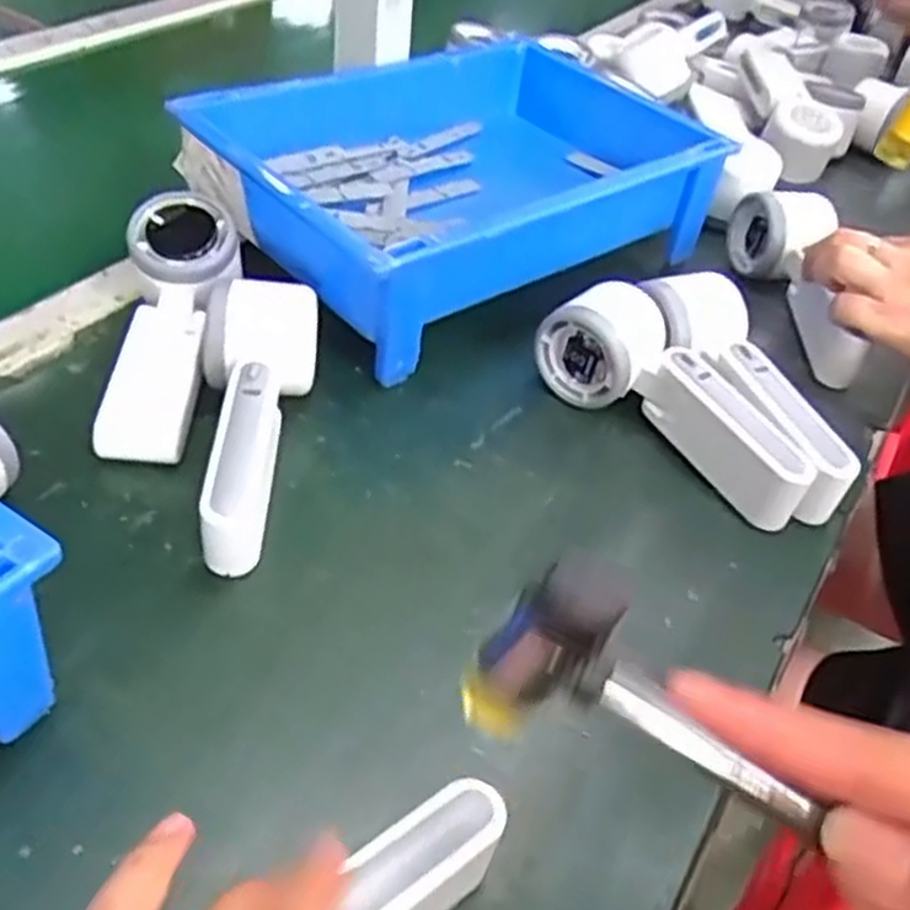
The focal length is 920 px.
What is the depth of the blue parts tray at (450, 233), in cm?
61.7
